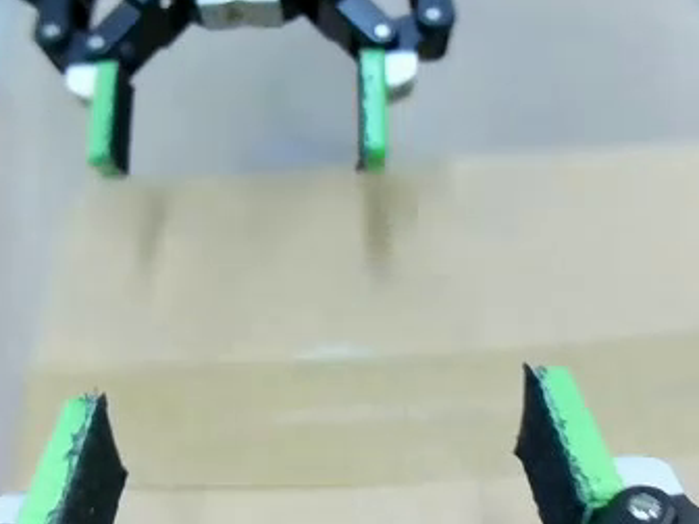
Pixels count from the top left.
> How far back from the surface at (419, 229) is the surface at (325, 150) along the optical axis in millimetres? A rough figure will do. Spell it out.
one hundred eighty-three millimetres
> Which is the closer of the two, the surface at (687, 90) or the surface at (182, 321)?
the surface at (182, 321)
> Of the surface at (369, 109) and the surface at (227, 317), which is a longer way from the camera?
the surface at (227, 317)
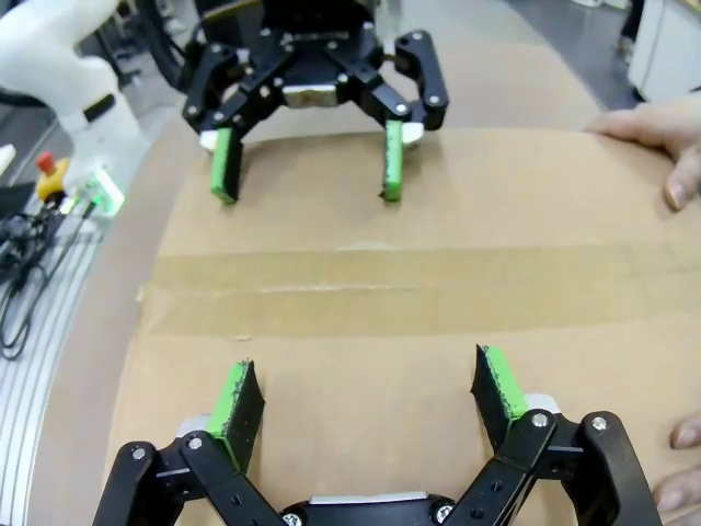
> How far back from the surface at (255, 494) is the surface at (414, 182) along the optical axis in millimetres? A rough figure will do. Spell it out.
one hundred forty-six millimetres
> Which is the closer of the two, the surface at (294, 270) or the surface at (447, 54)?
the surface at (294, 270)
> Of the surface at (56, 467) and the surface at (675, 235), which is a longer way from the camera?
the surface at (56, 467)
